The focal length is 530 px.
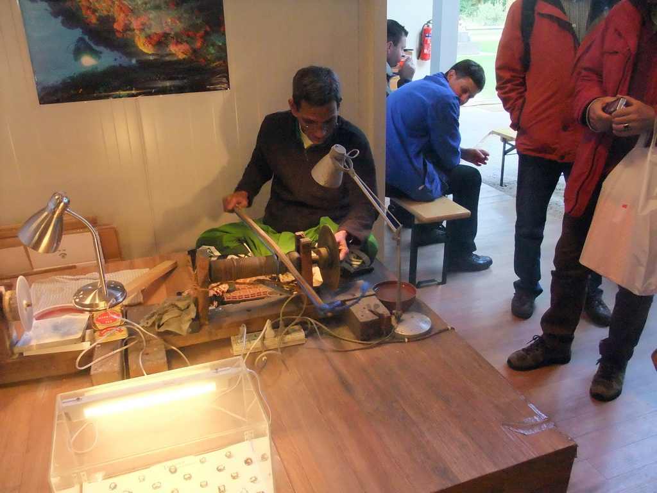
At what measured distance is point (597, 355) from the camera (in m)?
2.33

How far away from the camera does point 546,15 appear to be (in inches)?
81.9

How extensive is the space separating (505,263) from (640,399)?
4.28 feet

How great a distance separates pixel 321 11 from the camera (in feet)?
7.89

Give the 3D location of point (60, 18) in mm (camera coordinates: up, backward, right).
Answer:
(878, -2059, -1031)

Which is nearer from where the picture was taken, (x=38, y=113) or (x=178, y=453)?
(x=178, y=453)

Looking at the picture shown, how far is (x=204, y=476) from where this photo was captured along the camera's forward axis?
3.54 ft

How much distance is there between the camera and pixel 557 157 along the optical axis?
2156 millimetres

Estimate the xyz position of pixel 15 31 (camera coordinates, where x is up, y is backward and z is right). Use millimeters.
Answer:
(815, -2025, -1185)

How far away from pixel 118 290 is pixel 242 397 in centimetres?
53

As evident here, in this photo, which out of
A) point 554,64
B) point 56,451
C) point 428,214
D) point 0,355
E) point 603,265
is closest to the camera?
point 56,451

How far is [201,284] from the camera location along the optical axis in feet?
4.88

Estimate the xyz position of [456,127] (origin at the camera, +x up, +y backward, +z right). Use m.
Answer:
(0.66, -2.97, 0.71)

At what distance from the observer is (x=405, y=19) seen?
6.93 metres

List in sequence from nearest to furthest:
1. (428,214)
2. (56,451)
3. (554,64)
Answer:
(56,451)
(554,64)
(428,214)

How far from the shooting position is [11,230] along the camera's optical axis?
2207 mm

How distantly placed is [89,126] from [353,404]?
5.50 feet

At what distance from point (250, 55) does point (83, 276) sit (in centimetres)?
117

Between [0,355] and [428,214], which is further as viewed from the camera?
[428,214]

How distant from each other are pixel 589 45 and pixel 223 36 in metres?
1.43

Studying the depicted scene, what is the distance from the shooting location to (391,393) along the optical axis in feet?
4.36

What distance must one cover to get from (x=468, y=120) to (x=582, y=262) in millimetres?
5618

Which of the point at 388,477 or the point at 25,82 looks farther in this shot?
the point at 25,82
